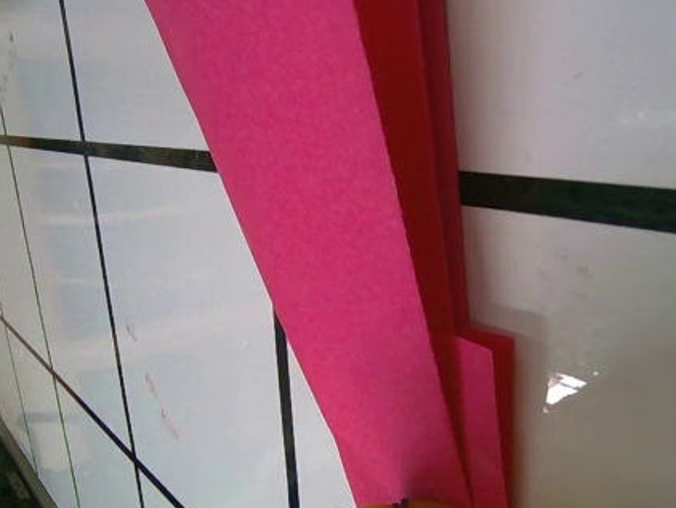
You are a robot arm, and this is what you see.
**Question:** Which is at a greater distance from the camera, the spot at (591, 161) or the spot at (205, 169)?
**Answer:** the spot at (205, 169)

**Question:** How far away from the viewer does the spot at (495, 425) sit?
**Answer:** 7.4 centimeters

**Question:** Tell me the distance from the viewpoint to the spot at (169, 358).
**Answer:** 16.5 centimeters

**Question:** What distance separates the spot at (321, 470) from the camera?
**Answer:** 11.4 centimeters

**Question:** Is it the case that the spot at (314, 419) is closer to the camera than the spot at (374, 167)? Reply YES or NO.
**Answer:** NO

